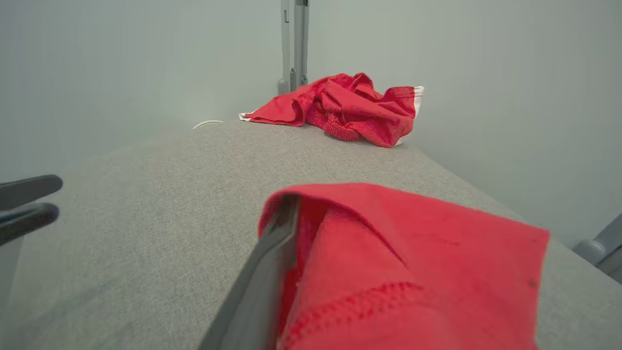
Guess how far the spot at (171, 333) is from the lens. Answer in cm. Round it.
17 cm

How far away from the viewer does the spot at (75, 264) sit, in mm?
217 mm

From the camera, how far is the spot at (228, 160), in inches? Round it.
13 in

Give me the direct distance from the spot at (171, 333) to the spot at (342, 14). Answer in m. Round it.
0.85 m

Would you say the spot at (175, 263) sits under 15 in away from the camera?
yes

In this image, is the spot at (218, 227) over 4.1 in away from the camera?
yes

